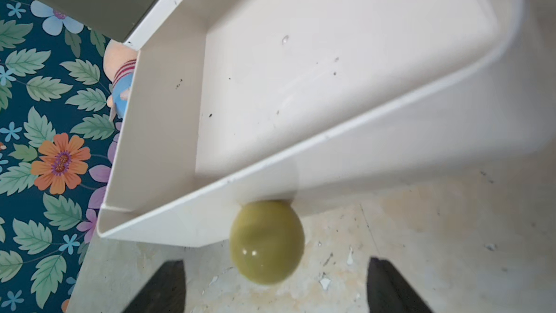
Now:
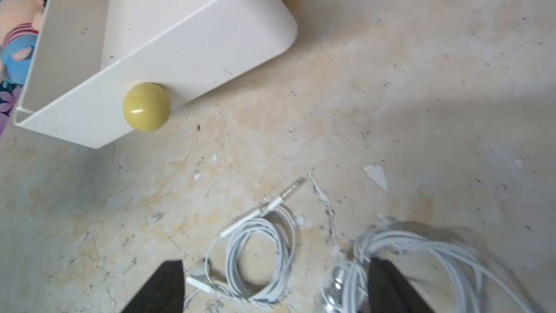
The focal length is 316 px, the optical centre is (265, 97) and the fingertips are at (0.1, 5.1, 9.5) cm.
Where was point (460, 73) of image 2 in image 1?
out of view
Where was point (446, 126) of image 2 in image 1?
out of view
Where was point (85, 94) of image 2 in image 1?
[176, 212]
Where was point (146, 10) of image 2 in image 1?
[250, 52]
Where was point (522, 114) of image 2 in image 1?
out of view
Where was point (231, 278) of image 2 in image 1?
out of view
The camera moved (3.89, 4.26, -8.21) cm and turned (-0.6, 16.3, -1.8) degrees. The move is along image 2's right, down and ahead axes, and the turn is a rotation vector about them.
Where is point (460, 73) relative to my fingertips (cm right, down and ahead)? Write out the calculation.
Same point in image 1: out of view, so can't triangulate
Estimated depth ~ 20.9 cm
Right of the camera = (x - centre x) * depth / focal length = (460 - 265) * 20.9 / 316 = 12.9 cm
Down from the camera = (y - centre y) * depth / focal length = (73 - 97) * 20.9 / 316 = -1.6 cm
Offset = (right, down, depth) - fingertips = (12.9, -1.6, 20.9) - (0.1, 5.1, 9.5) = (12.8, -6.7, 11.4) cm
Between the fingers? no
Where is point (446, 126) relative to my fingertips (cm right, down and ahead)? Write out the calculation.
Same point in image 1: out of view, so can't triangulate
Estimated depth ~ 20.2 cm
Right of the camera ~ 11.5 cm
Down from the camera ~ 1.7 cm
Offset = (right, down, depth) - fingertips = (11.5, 1.7, 20.2) - (0.1, 5.1, 9.5) = (11.4, -3.4, 10.7) cm
Between the fingers? no
